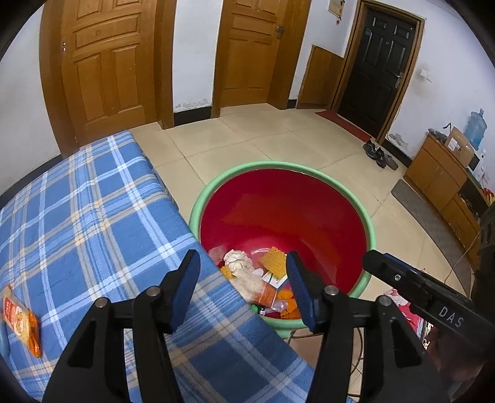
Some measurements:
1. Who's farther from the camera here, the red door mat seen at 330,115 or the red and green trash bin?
the red door mat
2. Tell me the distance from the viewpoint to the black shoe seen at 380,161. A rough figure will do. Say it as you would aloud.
one thousand four hundred ninety millimetres
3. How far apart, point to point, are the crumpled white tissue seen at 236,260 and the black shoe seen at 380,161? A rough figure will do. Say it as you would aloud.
one thousand eight hundred twenty-eight millimetres
